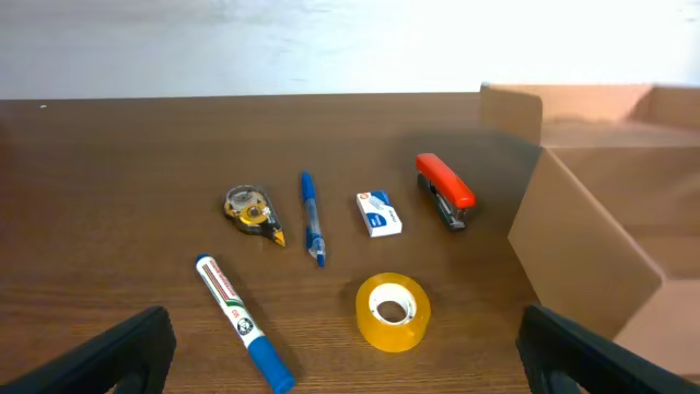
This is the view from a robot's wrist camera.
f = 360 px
(1) Camera view: the blue-capped whiteboard marker at (268,361) left or right of the gripper?
Solution: left
(2) How far does the hand have to reach forward to get level with the blue-capped whiteboard marker at (268,361)? Report lengths in cm.
Solution: 9.0 centimeters
(3) Which way, up or down in the wrist camera picture, should the jaws move so they point straight at the blue-capped whiteboard marker at (268,361)?
Solution: down
